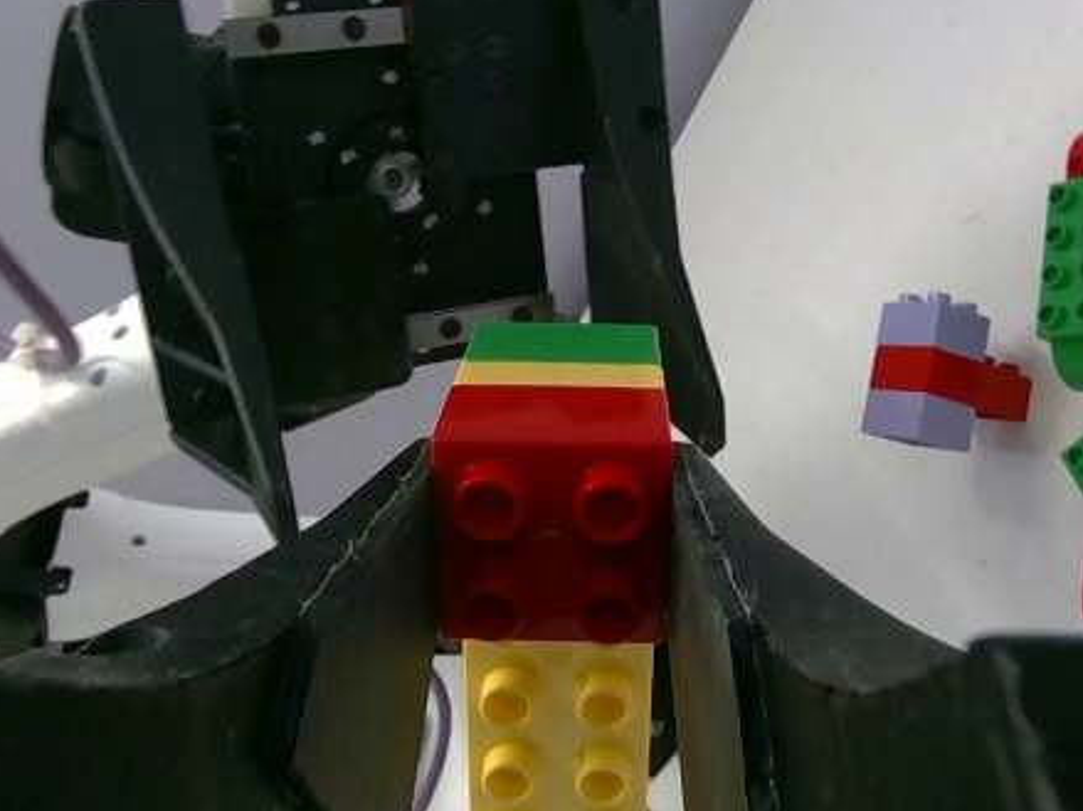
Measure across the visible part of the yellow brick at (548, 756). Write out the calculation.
True size ≈ 3.0 cm
Edges: (469, 754), (647, 759)
Size in the image = √((647 − 469)² + (759 − 754)²) = 178 px
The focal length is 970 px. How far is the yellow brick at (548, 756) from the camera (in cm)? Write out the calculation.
Distance = focal length × true size / size in the image = 970 × 3.0 / 178 = 16.3 cm
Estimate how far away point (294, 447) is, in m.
0.869
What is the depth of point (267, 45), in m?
0.228
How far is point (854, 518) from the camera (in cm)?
48.8
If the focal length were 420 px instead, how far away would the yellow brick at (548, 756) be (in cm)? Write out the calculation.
Distance = focal length × true size / size in the image = 420 × 3.0 / 178 = 7.1 cm
